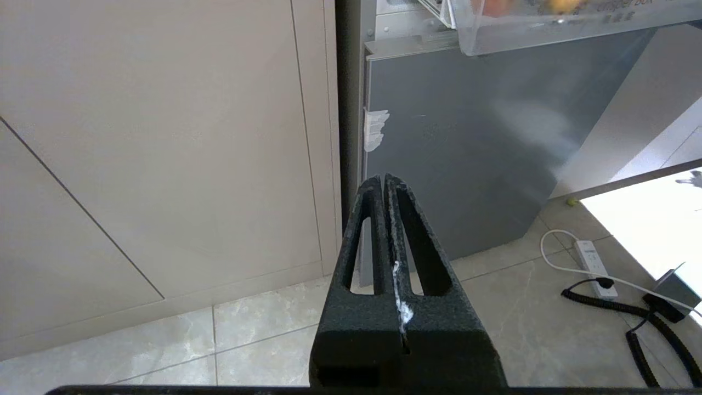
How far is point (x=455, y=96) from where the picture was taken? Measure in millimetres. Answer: About 679 mm from the camera.
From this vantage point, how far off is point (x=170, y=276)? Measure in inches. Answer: Its depth is about 37.5 in.
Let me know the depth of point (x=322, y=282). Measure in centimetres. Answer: It's about 120.8 cm away.
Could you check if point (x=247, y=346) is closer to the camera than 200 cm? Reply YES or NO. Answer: YES
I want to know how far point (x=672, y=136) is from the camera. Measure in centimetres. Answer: Somewhere near 124.2 cm.
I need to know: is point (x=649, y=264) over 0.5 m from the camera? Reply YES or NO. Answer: YES
